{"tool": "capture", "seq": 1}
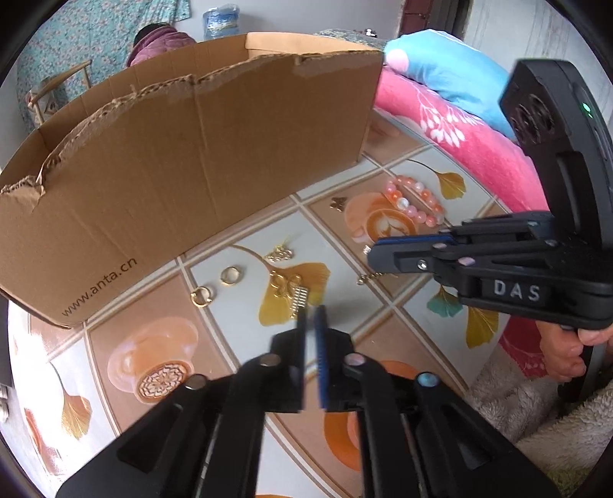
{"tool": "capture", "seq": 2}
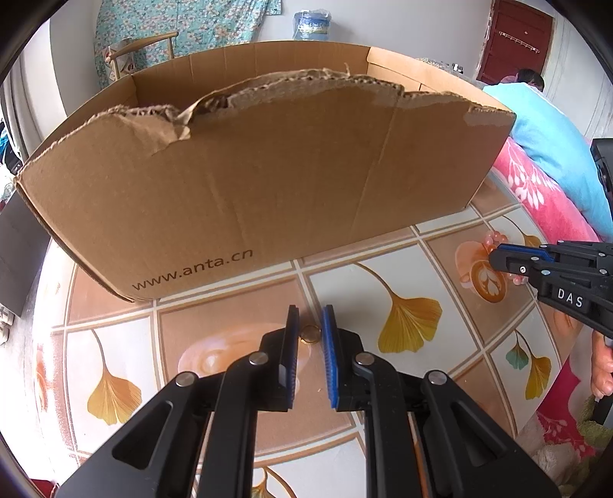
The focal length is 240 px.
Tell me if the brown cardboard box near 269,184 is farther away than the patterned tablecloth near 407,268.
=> no
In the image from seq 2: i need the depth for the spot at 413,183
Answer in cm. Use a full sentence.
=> The scene depth at the spot at 413,183 is 12.7cm.
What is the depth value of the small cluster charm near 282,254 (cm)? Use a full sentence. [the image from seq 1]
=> The small cluster charm near 282,254 lies at roughly 15.4cm from the camera.
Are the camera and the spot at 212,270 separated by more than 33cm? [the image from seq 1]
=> no
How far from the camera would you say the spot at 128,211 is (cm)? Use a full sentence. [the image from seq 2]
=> From the lens, the spot at 128,211 is about 7.2cm away.
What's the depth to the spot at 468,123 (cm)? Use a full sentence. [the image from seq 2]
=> The spot at 468,123 is at a depth of 9.5cm.
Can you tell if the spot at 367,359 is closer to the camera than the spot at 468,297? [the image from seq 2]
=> yes
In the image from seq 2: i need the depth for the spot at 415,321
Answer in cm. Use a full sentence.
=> The spot at 415,321 appears at a camera distance of 13.1cm.
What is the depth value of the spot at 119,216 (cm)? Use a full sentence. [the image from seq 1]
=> The z-distance from the camera to the spot at 119,216 is 9.3cm.
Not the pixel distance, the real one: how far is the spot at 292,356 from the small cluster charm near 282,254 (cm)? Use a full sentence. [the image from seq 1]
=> The spot at 292,356 and the small cluster charm near 282,254 are 7.8cm apart.
